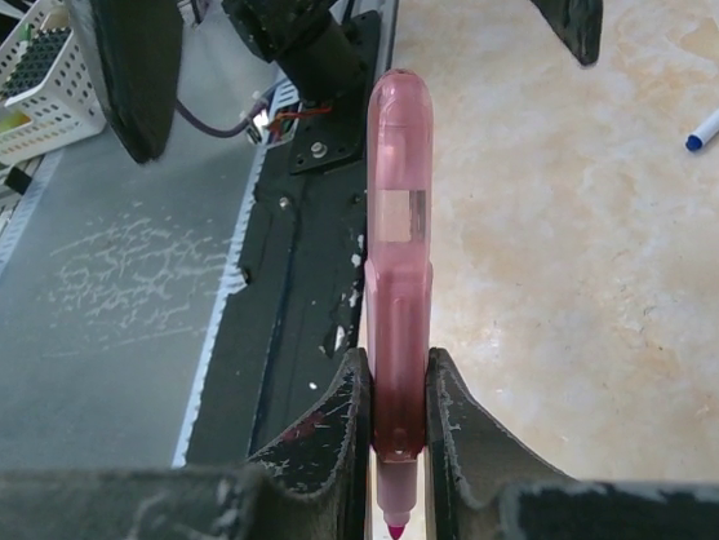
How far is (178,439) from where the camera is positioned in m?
0.393

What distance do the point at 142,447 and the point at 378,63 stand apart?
375 mm

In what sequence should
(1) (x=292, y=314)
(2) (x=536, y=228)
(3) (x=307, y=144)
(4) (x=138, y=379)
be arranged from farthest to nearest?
(3) (x=307, y=144)
(4) (x=138, y=379)
(1) (x=292, y=314)
(2) (x=536, y=228)

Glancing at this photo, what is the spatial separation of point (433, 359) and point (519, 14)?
421 millimetres

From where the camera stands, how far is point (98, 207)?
628 millimetres

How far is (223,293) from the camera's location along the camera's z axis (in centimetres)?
44.9

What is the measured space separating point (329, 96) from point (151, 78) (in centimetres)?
40.4

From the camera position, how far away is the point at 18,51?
849 mm

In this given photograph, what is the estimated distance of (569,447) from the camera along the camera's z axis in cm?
26.4

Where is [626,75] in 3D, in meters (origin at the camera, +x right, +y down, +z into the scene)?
(0.183, -0.133, 0.366)

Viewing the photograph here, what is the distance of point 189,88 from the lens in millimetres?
682

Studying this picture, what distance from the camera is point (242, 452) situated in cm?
35.9

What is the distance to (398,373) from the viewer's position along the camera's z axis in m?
0.115

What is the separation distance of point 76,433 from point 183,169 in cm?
26.5

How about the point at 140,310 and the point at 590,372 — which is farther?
the point at 140,310

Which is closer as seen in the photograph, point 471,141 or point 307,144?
point 471,141

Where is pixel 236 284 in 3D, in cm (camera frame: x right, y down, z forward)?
(-9.4, 1.2, 44.6)

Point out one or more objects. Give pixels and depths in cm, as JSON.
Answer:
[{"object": "pen", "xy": [398, 230], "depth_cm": 10.9}]
